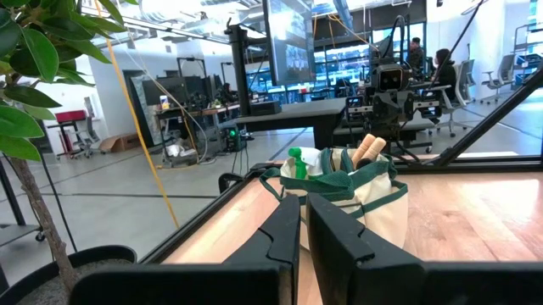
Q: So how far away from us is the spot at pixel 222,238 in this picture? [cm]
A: about 50 centimetres
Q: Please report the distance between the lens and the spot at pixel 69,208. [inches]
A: about 124 inches
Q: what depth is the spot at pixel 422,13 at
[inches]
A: about 194 inches
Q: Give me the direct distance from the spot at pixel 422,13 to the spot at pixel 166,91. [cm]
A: about 472 centimetres
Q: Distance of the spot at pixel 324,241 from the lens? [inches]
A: about 3 inches
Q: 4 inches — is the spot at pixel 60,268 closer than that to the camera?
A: no
